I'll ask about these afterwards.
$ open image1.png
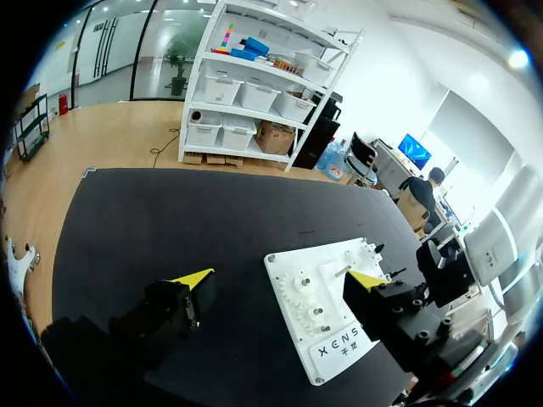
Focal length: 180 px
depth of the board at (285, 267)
29.8cm.
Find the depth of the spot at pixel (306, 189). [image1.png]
50.0cm.
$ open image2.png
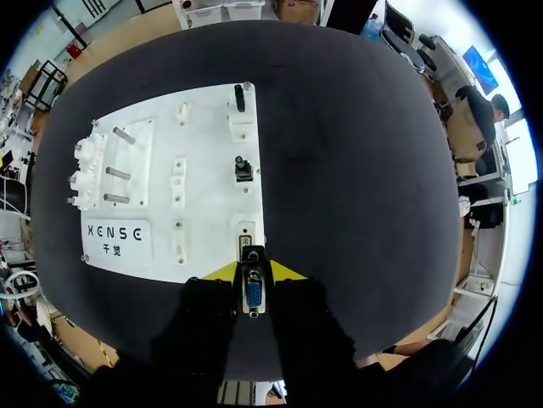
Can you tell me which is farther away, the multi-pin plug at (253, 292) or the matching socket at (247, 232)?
The matching socket.
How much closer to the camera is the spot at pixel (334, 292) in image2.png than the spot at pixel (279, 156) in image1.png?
149.4cm.
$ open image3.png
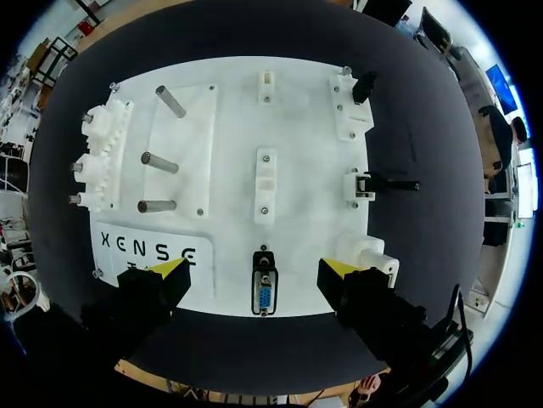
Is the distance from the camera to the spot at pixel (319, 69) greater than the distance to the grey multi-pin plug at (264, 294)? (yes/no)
Yes.
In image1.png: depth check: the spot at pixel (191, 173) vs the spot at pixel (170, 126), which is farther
The spot at pixel (170, 126).
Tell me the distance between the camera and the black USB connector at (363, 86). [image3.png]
10.1cm.
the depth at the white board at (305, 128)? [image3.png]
14.2cm.
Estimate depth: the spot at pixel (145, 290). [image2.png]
18.1cm.
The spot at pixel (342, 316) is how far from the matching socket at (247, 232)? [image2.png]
19.5cm.
